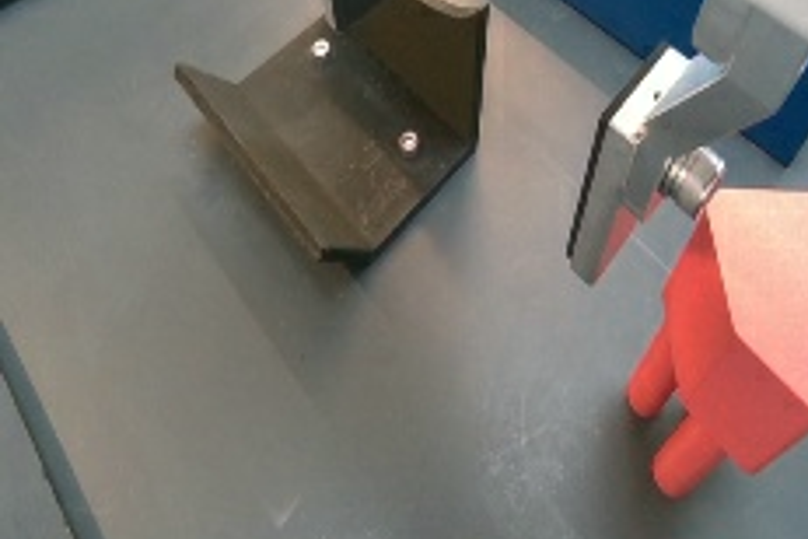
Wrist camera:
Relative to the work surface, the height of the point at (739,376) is 90mm.
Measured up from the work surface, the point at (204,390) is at 0mm.
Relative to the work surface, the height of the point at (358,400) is 0mm.
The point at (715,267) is 97mm above the work surface.
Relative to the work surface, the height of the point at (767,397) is 92mm.
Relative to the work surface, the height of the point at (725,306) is 98mm.
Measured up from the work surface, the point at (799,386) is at 100mm.
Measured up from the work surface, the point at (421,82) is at 17mm.
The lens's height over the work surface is 235mm.
